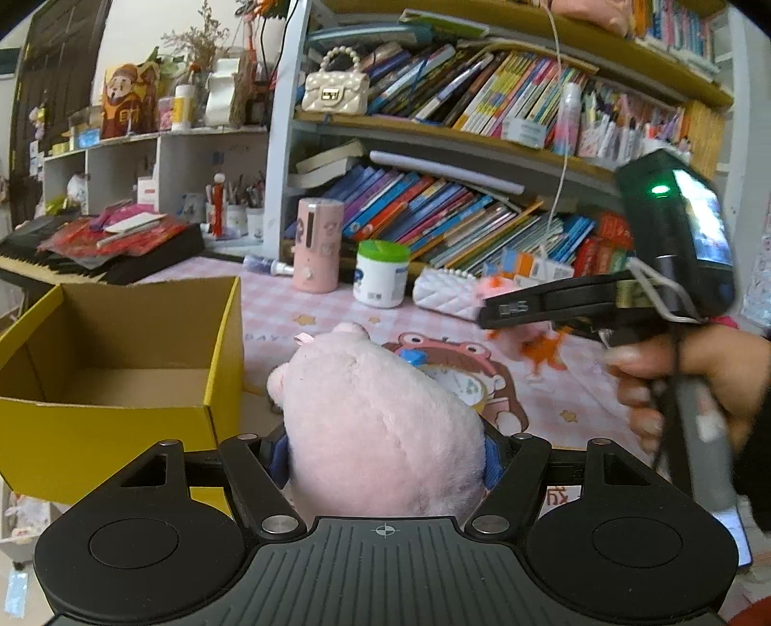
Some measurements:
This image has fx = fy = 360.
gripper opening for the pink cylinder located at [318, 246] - 8.1 cm
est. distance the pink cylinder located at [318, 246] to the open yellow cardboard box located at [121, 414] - 47.8 cm
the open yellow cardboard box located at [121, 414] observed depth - 16.2 cm
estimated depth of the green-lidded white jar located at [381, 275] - 58.5 cm
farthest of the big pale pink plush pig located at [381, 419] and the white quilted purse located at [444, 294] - The white quilted purse
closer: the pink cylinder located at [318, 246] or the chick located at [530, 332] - The chick
